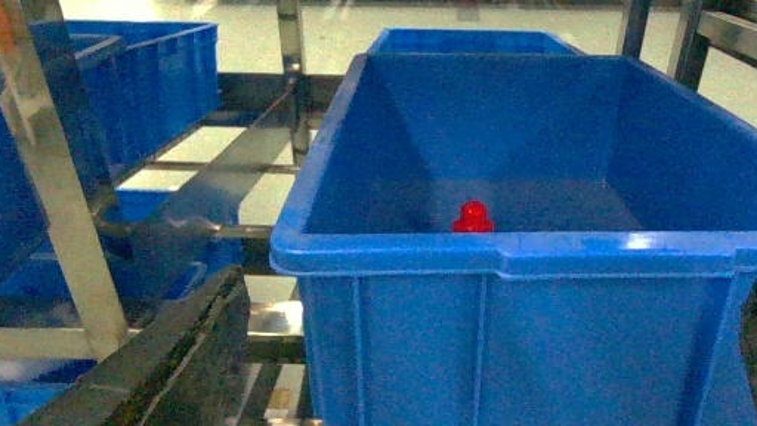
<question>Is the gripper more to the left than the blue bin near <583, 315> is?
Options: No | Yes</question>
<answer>Yes</answer>
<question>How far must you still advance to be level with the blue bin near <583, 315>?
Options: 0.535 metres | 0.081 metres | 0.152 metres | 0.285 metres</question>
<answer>0.152 metres</answer>
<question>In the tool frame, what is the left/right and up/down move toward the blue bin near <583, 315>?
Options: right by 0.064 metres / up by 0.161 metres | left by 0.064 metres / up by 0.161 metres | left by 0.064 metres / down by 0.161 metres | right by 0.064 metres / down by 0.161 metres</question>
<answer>right by 0.064 metres / down by 0.161 metres</answer>
